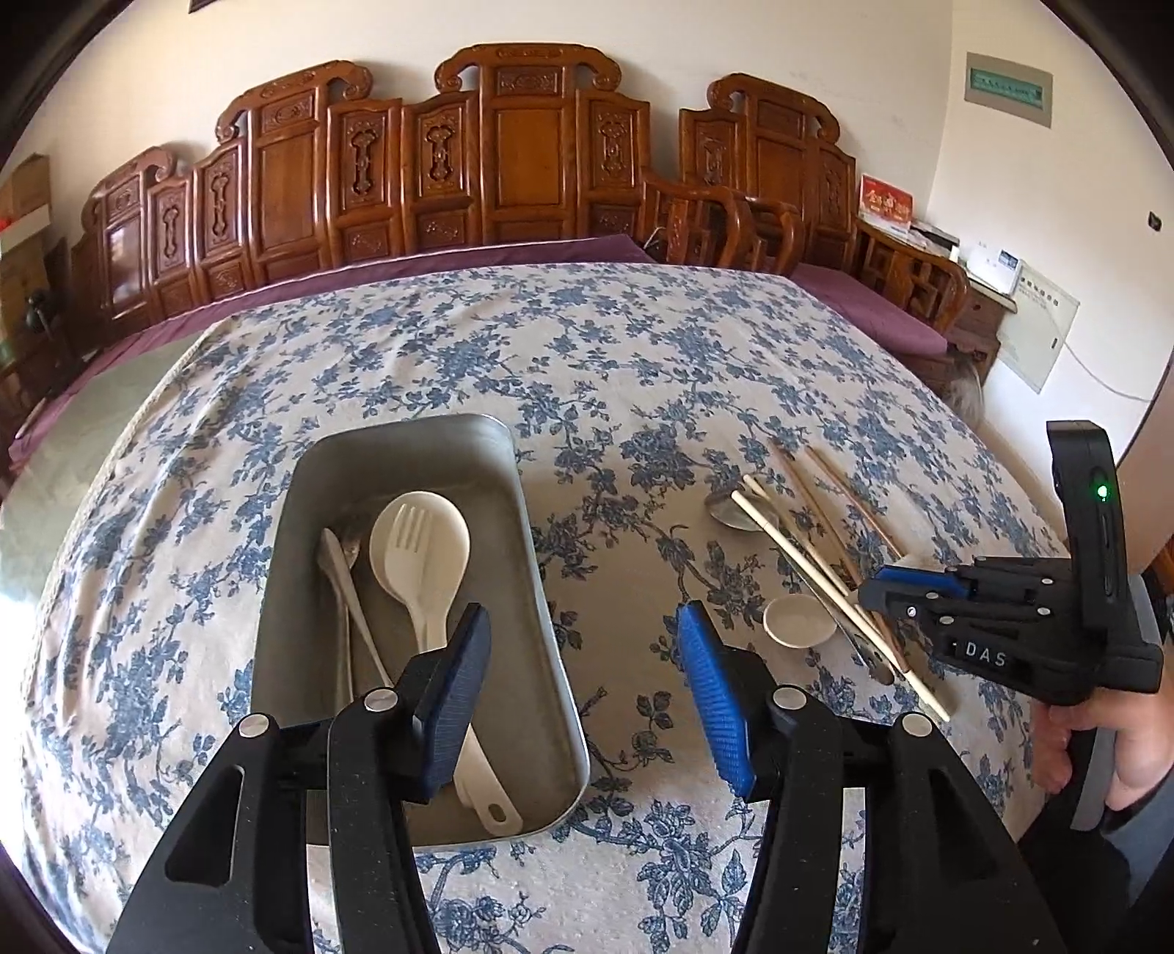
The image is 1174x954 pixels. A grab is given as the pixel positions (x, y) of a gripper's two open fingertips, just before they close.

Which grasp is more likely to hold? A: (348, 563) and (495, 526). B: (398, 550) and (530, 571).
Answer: A

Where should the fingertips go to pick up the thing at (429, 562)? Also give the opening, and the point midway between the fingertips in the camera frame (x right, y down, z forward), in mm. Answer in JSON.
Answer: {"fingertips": [[358, 569], [488, 588]], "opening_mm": 75, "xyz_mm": [-87, 41, 221]}

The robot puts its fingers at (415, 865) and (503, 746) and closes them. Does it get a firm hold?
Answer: Yes

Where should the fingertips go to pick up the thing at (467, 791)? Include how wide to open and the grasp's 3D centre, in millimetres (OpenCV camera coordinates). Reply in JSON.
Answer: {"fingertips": [[474, 729], [489, 870]], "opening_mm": 64, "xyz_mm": [-43, 122, 151]}

